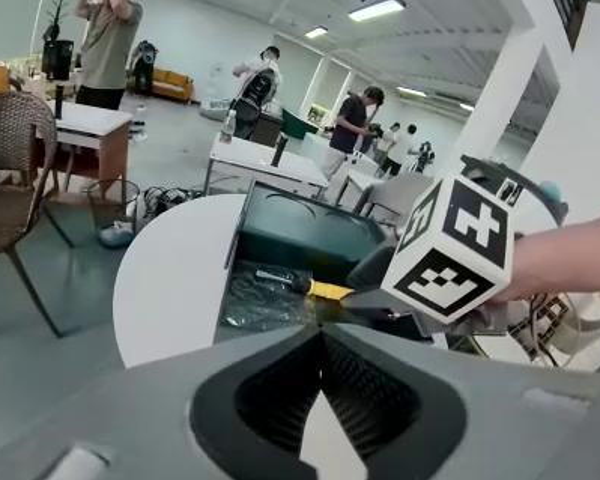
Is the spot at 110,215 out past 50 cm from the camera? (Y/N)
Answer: Y.
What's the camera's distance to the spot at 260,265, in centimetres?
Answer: 30.2 cm.
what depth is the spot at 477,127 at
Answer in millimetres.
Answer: Maybe 1394 mm.
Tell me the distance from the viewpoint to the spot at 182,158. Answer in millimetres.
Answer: The camera is 2695 mm from the spot at 182,158.
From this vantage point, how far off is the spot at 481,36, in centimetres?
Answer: It's 156.9 cm away.
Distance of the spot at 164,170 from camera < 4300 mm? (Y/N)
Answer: Y.
